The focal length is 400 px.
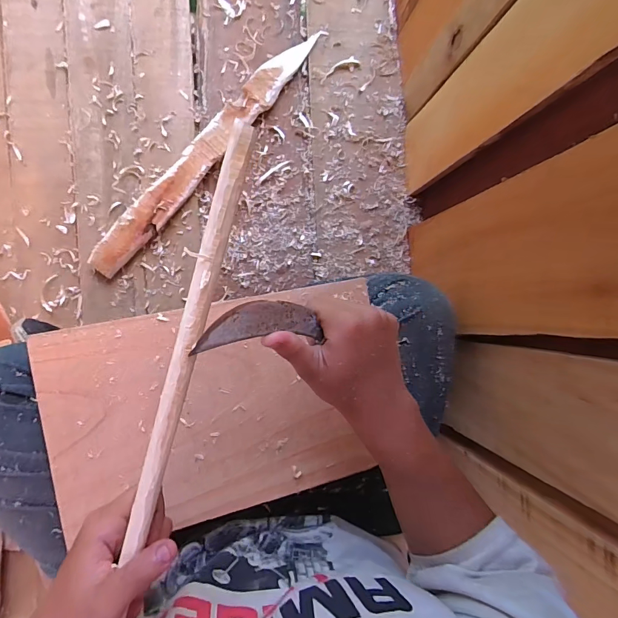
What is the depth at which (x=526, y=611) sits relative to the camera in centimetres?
26.7

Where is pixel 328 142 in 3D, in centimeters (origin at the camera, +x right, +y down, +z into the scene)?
(3.2, -27.0, 64.2)

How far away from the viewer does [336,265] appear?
64.3 centimetres

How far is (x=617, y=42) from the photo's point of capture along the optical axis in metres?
0.29

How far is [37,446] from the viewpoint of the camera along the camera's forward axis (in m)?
0.37

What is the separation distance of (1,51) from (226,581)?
2.466 feet

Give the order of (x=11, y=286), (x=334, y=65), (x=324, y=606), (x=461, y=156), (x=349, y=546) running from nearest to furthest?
(x=324, y=606), (x=349, y=546), (x=461, y=156), (x=11, y=286), (x=334, y=65)

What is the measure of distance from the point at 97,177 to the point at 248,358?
0.41 m

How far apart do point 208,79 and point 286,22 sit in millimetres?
159

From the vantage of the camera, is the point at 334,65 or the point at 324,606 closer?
the point at 324,606

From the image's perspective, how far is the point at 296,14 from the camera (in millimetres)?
640

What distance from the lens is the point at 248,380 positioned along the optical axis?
1.313ft

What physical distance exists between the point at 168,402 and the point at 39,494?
25.6cm

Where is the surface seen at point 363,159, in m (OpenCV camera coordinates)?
(0.090, -0.245, 0.650)

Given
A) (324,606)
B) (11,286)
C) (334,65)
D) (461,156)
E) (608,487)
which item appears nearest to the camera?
(324,606)

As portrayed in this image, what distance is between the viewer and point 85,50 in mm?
591

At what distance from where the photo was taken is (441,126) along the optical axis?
544 millimetres

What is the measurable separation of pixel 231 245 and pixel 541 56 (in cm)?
44.5

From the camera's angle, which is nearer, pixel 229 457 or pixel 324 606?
pixel 324 606

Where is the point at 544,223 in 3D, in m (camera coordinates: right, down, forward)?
(0.232, -0.084, 0.392)

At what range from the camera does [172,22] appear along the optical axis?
0.61 metres

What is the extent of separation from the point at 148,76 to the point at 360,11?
36.0 centimetres

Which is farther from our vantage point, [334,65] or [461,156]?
[334,65]
